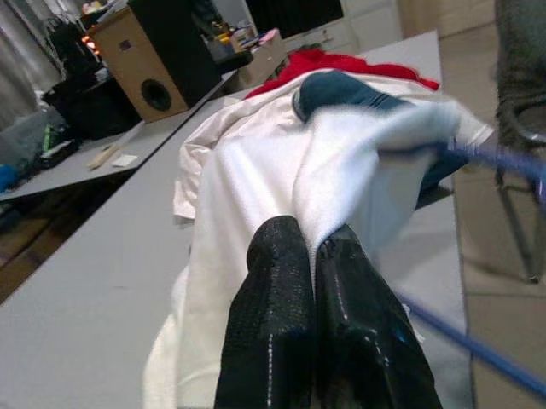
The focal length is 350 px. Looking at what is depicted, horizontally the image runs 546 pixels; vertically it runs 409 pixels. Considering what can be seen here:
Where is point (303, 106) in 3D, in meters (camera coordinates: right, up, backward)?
(0.039, 0.138, -0.476)

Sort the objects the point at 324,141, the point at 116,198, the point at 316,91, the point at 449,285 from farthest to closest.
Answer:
the point at 116,198
the point at 316,91
the point at 449,285
the point at 324,141

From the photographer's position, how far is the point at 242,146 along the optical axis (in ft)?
0.531

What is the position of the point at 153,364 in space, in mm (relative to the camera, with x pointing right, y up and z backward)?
(-114, -149, -324)

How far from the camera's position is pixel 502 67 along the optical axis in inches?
40.04

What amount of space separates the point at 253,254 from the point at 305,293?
0.017 m

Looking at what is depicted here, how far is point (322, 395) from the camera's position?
6.4cm

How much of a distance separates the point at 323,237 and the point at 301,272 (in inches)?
0.55

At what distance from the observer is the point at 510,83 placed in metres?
1.012

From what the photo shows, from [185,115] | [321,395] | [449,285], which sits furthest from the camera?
[185,115]

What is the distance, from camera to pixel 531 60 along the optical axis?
36.93 inches

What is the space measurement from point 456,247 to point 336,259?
0.305m

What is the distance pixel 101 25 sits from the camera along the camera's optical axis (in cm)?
103.6

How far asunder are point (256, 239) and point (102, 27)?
1229mm

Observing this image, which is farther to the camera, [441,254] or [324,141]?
[441,254]

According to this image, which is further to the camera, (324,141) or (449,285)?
(449,285)

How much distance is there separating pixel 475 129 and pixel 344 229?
46.8 centimetres

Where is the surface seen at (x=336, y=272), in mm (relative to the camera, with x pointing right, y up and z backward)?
(12, -13, -67)

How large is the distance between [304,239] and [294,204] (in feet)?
0.065

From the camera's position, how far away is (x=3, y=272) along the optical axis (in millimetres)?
1131

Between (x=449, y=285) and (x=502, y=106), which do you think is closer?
(x=449, y=285)

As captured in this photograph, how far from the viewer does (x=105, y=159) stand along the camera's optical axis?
1.057 m

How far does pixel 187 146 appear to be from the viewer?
0.592 m
